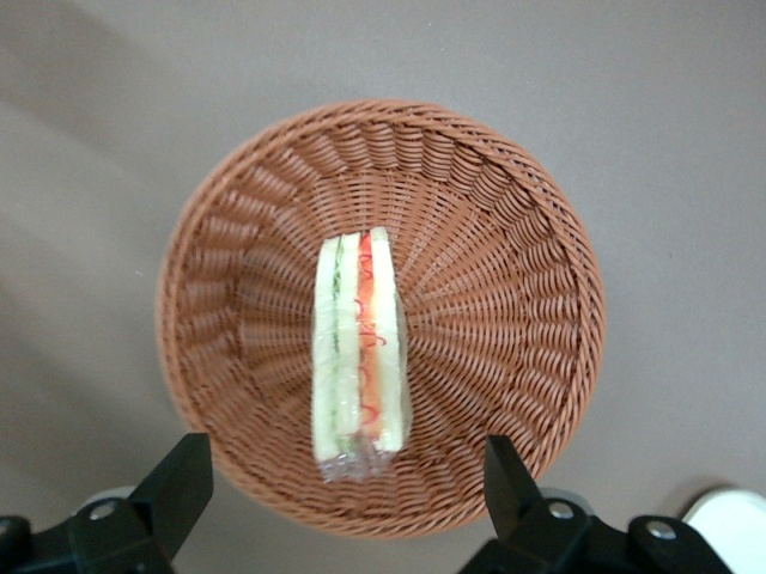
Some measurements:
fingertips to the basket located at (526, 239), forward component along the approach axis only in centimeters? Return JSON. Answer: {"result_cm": 16.6}
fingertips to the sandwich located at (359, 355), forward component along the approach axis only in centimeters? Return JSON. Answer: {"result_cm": 9.5}
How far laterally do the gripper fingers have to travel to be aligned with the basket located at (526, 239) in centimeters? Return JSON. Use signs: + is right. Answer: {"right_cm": 10.9}
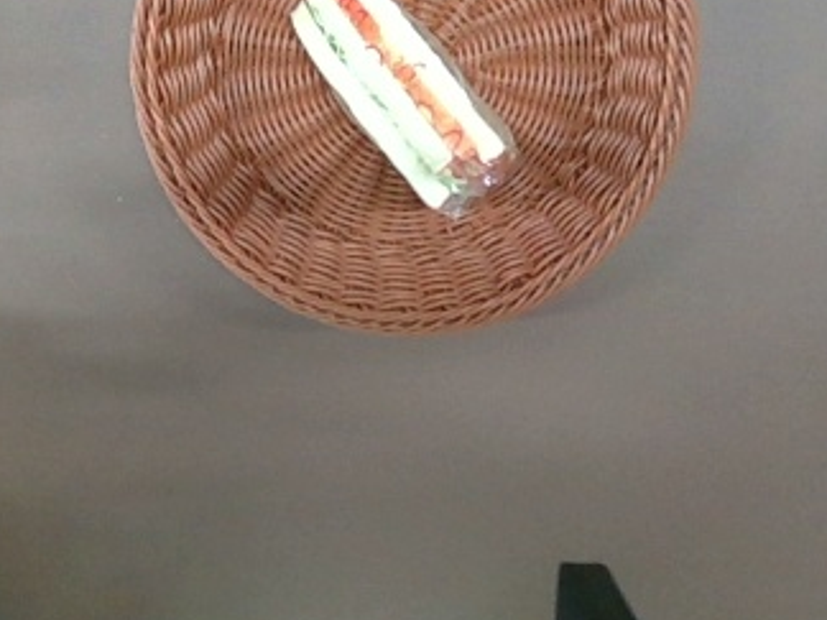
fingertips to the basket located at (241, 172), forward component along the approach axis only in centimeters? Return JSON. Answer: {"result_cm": 42.1}
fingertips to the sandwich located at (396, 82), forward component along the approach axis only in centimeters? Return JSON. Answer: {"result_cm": 33.6}
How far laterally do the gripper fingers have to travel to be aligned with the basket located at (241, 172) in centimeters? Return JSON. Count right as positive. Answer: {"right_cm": -4.6}
